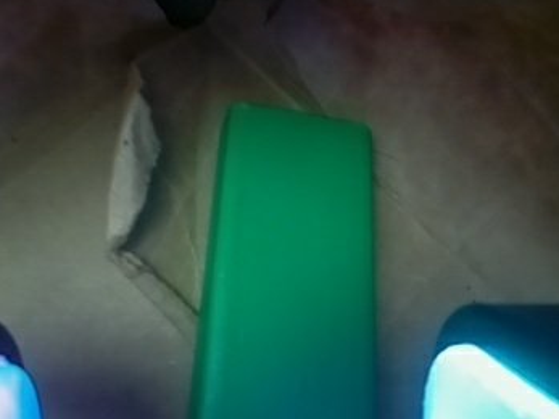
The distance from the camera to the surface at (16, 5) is 105 mm.
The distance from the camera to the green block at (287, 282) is 94 mm.
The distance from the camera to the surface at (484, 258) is 117 mm.
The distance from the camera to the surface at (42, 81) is 113 mm.
